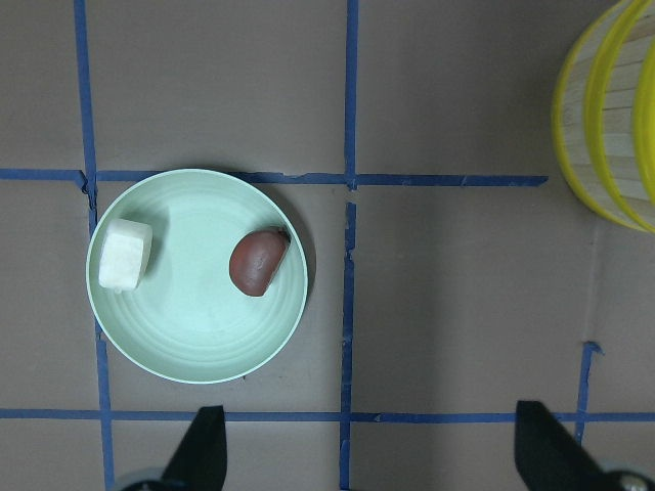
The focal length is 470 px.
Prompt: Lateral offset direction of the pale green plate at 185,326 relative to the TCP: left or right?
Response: left

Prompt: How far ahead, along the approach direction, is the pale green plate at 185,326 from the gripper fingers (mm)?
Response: 292

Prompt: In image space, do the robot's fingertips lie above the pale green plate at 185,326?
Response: no

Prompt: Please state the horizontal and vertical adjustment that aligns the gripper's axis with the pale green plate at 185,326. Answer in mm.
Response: 154 to the left / 53 down

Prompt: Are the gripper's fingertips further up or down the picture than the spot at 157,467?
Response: up

